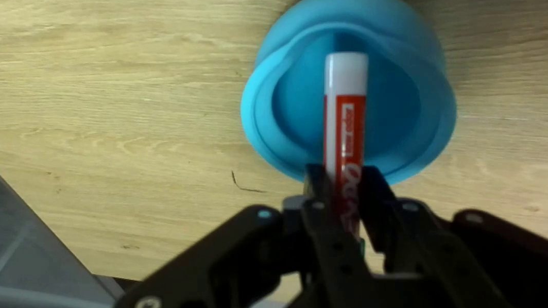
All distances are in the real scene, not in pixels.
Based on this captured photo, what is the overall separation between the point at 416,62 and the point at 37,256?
63.6cm

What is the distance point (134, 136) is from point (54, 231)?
0.264 meters

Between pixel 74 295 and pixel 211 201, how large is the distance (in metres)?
0.504

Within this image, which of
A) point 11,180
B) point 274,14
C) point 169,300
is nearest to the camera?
point 169,300

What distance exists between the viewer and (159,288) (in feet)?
0.287

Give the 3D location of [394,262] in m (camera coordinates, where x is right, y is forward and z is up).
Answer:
(0.040, 0.128, -0.036)

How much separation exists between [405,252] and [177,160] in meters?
0.256

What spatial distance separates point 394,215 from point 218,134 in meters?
0.199

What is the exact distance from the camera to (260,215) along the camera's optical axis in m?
0.118

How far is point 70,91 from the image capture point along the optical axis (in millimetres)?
296

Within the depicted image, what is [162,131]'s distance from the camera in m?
0.311

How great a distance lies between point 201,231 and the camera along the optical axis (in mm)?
423

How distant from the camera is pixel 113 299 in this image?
2.188ft

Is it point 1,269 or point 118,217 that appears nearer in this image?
point 118,217

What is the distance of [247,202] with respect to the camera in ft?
1.196

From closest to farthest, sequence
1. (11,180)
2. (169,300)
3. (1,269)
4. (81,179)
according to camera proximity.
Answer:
(169,300), (81,179), (11,180), (1,269)

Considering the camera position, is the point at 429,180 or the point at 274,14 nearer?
the point at 274,14

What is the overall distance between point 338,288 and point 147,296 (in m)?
0.043

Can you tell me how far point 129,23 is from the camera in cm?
24.4

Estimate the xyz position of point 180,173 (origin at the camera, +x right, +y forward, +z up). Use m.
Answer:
(-0.087, 0.348, -0.018)

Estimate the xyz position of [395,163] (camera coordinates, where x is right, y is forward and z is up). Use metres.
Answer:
(0.063, 0.196, -0.005)

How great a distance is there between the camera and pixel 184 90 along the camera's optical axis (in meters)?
0.276

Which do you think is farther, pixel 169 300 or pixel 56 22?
pixel 56 22
